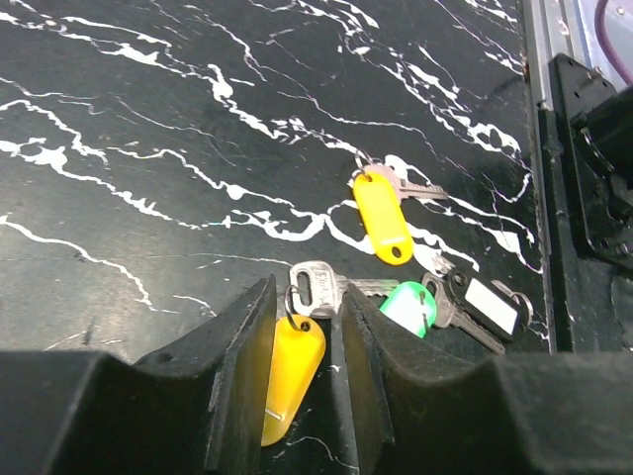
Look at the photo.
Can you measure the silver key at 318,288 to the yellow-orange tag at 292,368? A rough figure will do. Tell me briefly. Estimated: 3 cm.
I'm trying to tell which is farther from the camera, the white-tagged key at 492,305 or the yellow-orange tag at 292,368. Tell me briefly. the white-tagged key
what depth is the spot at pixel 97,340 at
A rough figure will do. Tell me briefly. 12 cm.
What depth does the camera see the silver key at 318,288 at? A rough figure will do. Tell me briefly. The silver key at 318,288 sits about 16 cm away.
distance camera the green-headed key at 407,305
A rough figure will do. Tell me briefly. 17 cm, roughly.
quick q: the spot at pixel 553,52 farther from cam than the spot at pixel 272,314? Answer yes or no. yes
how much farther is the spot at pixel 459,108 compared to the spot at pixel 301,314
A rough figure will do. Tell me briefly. Looks like 10 cm.
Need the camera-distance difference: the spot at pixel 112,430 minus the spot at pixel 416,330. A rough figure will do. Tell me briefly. Something like -13 cm.
